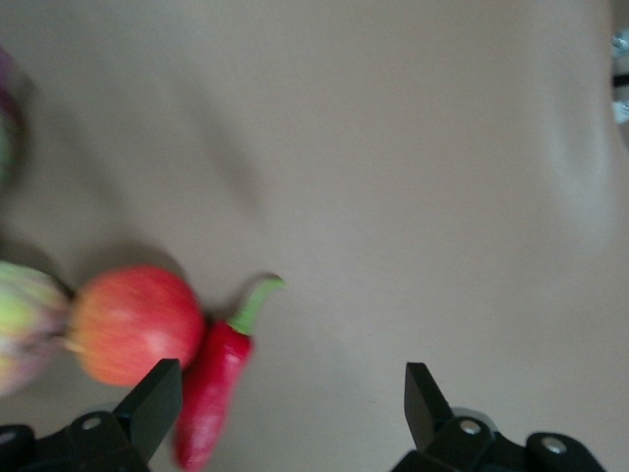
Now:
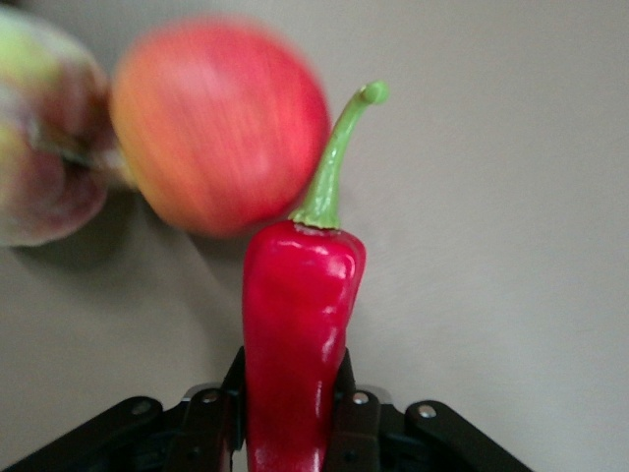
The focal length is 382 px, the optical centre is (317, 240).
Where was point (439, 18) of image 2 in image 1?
[278, 221]
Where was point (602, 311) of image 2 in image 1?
[389, 386]
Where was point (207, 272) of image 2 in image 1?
hidden
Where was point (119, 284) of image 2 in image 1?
[61, 385]
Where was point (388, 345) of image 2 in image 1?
[247, 413]
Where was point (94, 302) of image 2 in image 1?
[43, 397]
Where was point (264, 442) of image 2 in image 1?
moved
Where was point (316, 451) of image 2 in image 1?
out of view
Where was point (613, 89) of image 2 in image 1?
[392, 258]
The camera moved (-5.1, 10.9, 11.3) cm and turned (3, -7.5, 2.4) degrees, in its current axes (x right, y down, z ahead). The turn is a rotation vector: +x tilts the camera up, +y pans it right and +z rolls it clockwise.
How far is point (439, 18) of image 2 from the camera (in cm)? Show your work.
Same point in image 1: (278, 221)
Lens distortion: small
With the camera's turn undone = (278, 221) rotated by (-3, 7.5, -2.4) degrees = (328, 242)
Shift in y = 242 - 18 = 224 px
Pixels from centre = 242 - 240 = 2 px
Depth = (focal length × move down - pixels from centre × move ahead) / shift = (382 × 10.9 - 2 × 11.3) / 224 = (4163.8 - 22.6) / 224 = 4141.2 / 224 = 18.5 cm
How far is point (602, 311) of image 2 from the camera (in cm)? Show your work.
Same point in image 1: (389, 386)
Lens distortion: small
With the camera's turn undone = (389, 386) rotated by (-3, 7.5, -2.4) degrees = (452, 411)
Shift in x = 452 - 602 = -150 px
Pixels from centre = 452 - 317 = 135 px
Depth = (focal length × move right - pixels from centre × move ahead) / shift = (382 × (-5.1) - 135 × 11.3) / (-150) = (-1948.2 - 1525.5) / (-150) = -3473.7 / (-150) = 23.2 cm
